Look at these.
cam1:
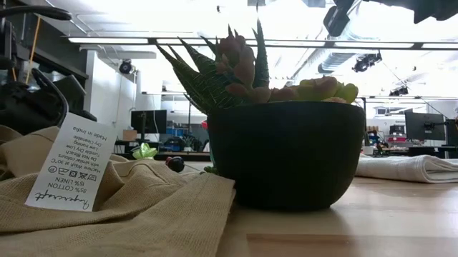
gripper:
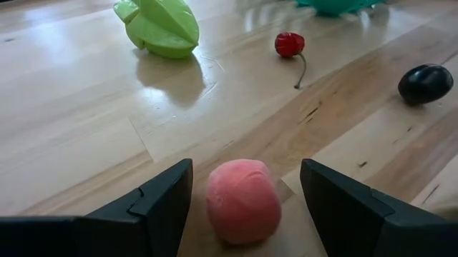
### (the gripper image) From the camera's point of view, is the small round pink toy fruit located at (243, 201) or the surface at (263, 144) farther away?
The surface at (263, 144).

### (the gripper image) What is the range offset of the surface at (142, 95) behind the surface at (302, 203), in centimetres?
Around 5.0 cm.

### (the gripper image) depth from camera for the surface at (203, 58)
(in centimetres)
Around 18.7 cm.

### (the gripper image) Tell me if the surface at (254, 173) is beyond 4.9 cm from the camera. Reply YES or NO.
YES.

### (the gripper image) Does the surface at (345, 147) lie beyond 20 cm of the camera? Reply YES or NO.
NO.

